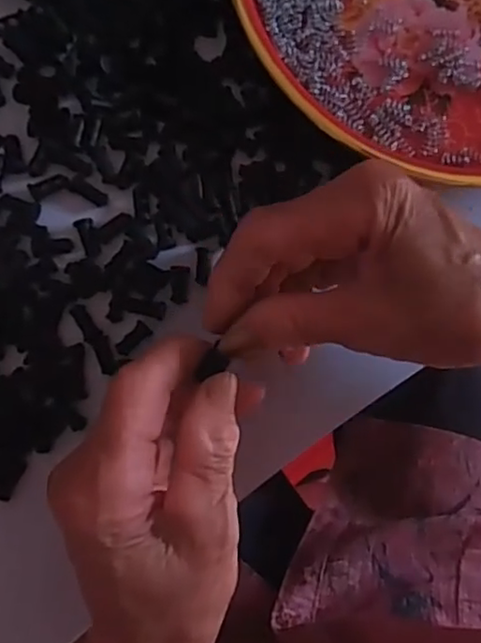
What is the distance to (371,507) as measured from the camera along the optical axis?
0.459 metres

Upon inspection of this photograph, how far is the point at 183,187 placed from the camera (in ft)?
0.938

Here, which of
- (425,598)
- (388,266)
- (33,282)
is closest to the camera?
(388,266)

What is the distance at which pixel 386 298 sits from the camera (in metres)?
0.206

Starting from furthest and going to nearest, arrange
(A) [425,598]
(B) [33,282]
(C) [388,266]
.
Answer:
(A) [425,598]
(B) [33,282]
(C) [388,266]

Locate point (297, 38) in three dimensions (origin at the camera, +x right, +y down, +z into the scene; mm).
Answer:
(27, -131, 285)

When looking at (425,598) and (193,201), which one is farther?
(425,598)

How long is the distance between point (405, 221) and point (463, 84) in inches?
5.12

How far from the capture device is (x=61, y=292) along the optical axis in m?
0.284

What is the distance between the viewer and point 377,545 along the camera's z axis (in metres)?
0.415

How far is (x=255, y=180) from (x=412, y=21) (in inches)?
4.36

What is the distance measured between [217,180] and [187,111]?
35 millimetres

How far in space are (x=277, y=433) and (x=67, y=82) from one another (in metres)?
0.182

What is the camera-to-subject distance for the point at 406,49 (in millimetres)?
291

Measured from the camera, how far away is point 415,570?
409 mm

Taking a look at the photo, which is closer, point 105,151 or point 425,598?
point 105,151

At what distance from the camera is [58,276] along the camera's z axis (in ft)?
0.935

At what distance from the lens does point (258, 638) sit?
401 millimetres

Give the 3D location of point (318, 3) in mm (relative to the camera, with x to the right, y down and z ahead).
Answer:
(38, -149, 288)

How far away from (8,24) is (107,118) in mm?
60

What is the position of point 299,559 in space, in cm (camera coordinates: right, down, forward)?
(4.2, 16.3, 42.4)

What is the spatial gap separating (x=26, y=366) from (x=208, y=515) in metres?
0.110

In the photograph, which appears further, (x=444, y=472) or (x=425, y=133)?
(x=444, y=472)
